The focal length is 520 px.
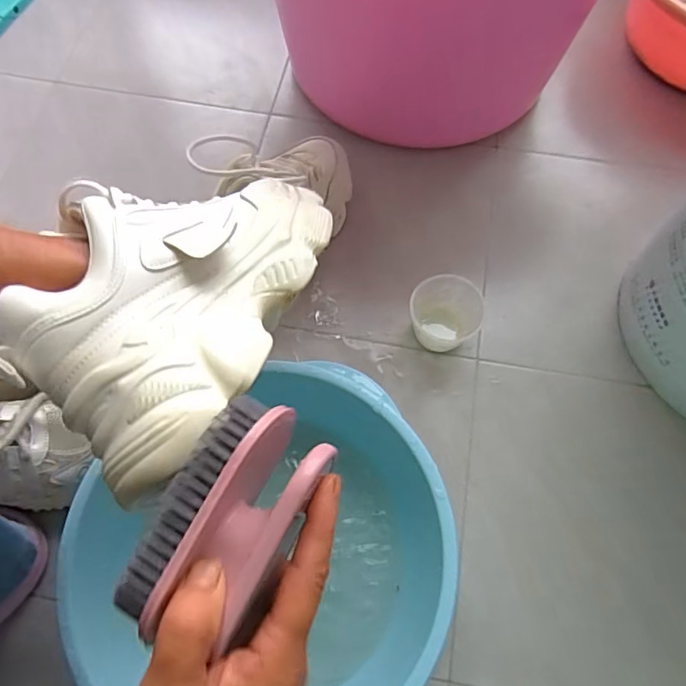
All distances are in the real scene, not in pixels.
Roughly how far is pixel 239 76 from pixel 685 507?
0.726 meters

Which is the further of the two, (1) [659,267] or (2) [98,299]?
(1) [659,267]

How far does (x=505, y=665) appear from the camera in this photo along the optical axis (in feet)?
1.463

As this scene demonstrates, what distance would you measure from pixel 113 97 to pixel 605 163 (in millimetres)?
660

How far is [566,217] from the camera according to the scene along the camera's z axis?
647mm

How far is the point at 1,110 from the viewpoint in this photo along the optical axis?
2.325ft

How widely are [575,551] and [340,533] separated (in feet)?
0.730

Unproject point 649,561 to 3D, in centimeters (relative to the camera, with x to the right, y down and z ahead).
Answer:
(28.4, 20.2, 47.9)

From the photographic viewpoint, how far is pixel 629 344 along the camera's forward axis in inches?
22.48

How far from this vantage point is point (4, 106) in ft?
2.322

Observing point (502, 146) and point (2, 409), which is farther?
point (502, 146)

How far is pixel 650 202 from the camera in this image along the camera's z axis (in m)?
0.655

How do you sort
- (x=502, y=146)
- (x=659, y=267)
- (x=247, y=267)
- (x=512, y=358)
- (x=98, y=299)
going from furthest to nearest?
1. (x=502, y=146)
2. (x=512, y=358)
3. (x=659, y=267)
4. (x=247, y=267)
5. (x=98, y=299)

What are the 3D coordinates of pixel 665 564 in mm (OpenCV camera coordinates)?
(298, 205, 478)

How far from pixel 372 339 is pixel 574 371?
0.716 feet

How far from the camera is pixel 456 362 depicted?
0.562 meters

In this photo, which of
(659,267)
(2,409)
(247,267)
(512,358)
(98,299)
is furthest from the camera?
(512,358)

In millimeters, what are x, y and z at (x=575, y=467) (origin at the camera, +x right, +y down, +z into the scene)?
(232, 124, 518)

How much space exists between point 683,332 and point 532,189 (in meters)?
0.272

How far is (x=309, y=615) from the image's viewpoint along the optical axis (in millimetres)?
215

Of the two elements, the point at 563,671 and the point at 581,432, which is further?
the point at 581,432

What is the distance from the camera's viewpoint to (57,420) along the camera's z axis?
45.7 cm

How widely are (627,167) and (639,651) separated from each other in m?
0.562
